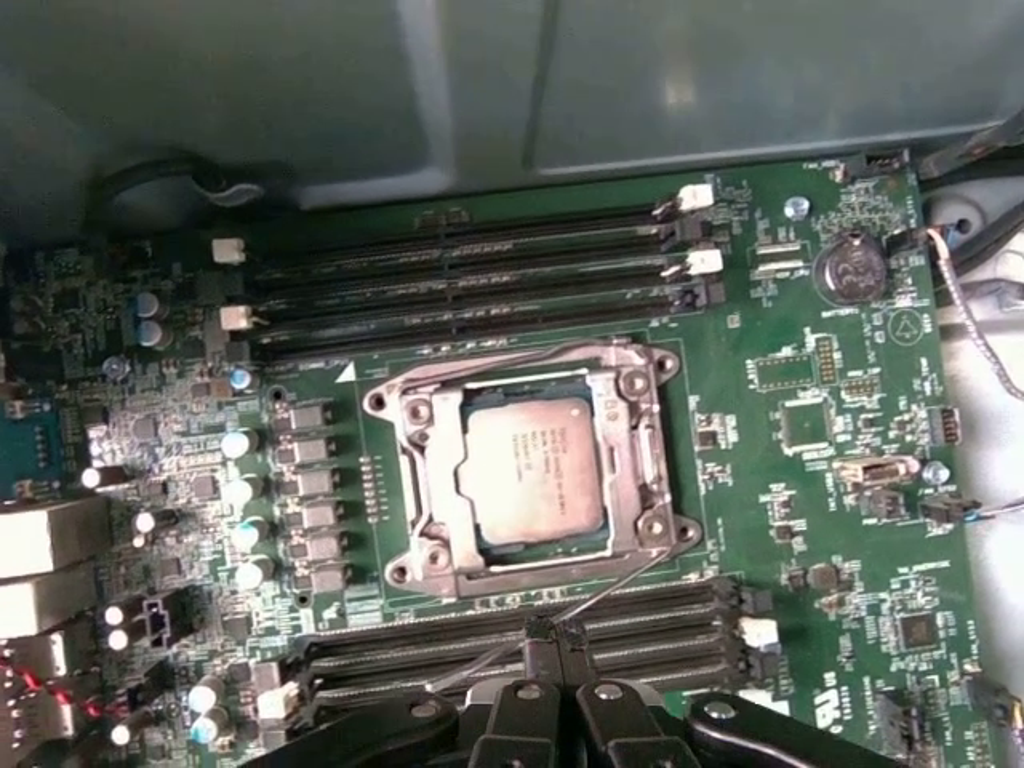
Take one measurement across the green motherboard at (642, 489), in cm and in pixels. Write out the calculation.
True span ~ 28.0 cm
Endpoints: (114, 546), (954, 456)
Apparent span = sqrt((954 - 114)**2 + (546 - 456)**2) = 845 px
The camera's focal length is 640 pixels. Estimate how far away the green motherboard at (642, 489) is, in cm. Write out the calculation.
Distance = focal length * true span / apparent span = 640 * 28.0 / 845 = 21.2 cm
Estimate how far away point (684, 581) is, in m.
0.208
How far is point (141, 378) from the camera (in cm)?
20.3
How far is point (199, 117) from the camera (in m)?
0.147
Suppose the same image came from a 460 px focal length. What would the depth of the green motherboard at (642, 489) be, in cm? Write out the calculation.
Distance = focal length * true span / apparent span = 460 * 28.0 / 845 = 15.2 cm
